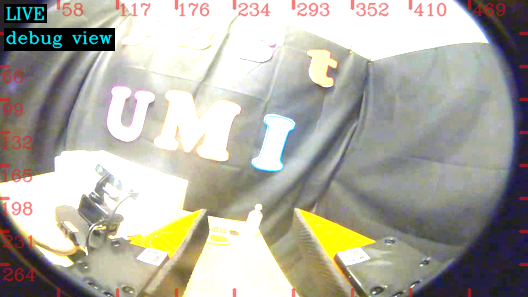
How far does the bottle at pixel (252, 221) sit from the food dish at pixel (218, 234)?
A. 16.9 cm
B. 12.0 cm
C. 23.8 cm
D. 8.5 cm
A.
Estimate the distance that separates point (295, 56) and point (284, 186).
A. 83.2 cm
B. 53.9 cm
A.
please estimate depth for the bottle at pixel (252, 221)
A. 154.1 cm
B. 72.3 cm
B.
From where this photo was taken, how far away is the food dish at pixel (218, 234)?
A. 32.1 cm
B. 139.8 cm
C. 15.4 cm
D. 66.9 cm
D.
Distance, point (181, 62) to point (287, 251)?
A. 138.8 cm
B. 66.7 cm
A.
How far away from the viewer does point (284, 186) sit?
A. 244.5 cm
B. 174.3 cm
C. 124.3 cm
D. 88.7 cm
D.
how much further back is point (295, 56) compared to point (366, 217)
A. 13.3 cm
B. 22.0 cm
B.
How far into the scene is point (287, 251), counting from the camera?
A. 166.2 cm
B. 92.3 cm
B.
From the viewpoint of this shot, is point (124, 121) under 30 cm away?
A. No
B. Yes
A.
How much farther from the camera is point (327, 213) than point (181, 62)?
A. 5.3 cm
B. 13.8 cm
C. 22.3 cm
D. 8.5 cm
B.
